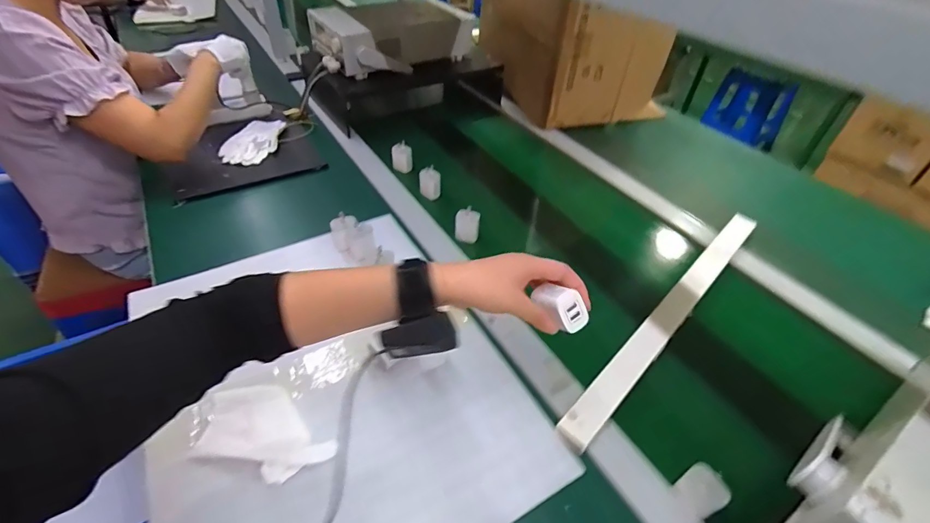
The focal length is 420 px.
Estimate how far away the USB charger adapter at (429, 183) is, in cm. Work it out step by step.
Endpoints: (429, 165), (431, 201)
Physical size ≈ 7.1 cm
Size in pixels = √((431 − 429)² + (201 − 165)²) = 36 px
Depth = focal length × physical size / size in pixels = 420 × 7.1 / 36 = 82.8 cm
